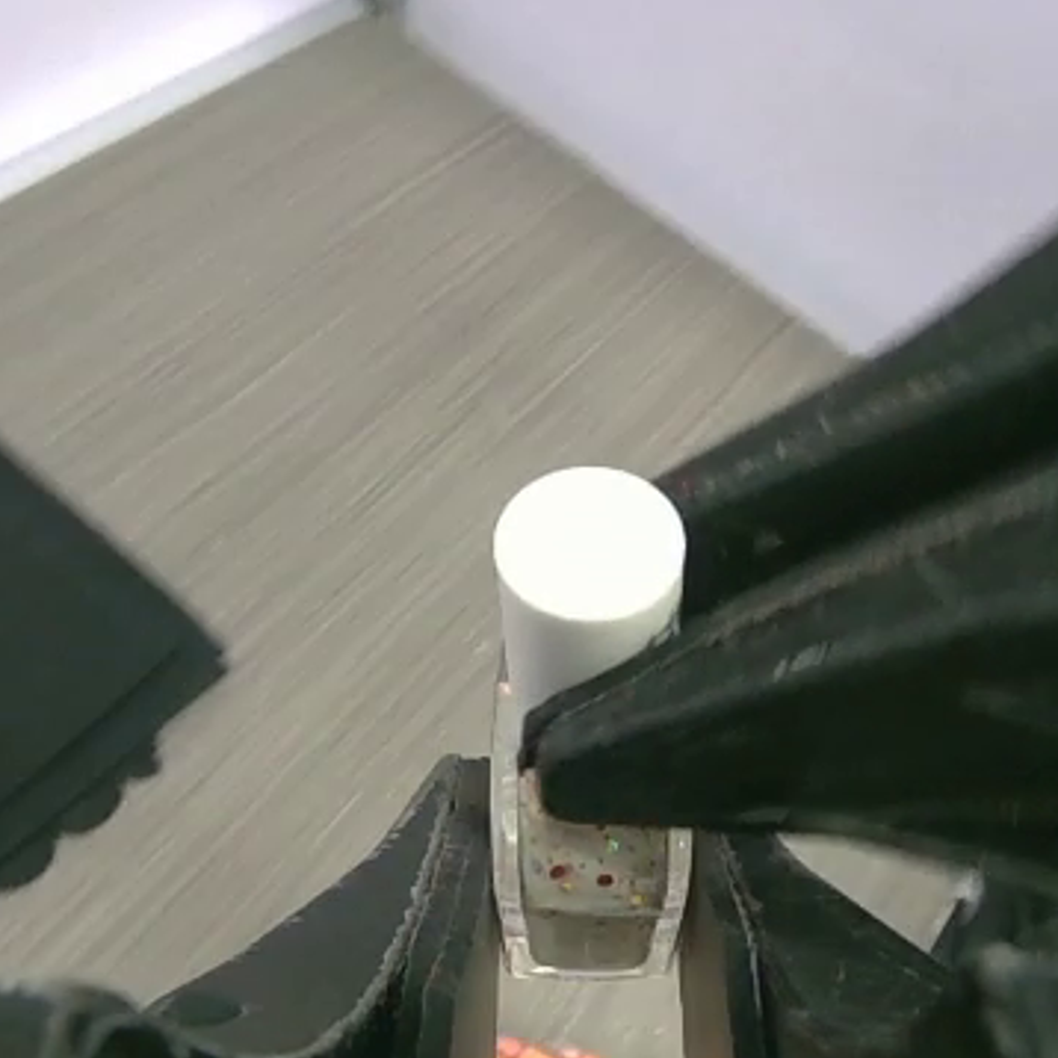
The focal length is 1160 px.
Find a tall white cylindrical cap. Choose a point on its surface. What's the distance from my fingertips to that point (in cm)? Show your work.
Where the fingertips would meet: at (588, 784), depth ≈ 14.9 cm
Tall white cylindrical cap: at (589, 539), depth ≈ 9.9 cm
Ahead = object depth - fingertip depth = 9.9 - 14.9 = -5.0 cm
Right of the fingertips ≈ 0.1 cm
Down from the fingertips ≈ -2.7 cm
Straight-line distance = √(ahead² + right² + down²) = √((-5.0)² + 0.1² + (-2.7)²) = 5.7 cm
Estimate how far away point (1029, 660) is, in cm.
8.3
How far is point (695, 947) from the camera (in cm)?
10.9
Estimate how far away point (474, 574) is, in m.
0.66
